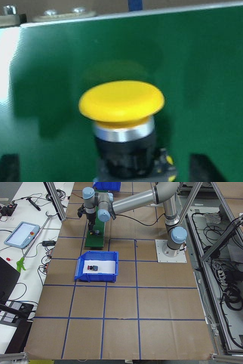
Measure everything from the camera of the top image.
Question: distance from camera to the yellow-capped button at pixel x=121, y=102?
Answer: 169mm

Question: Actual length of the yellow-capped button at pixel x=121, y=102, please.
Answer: 43mm

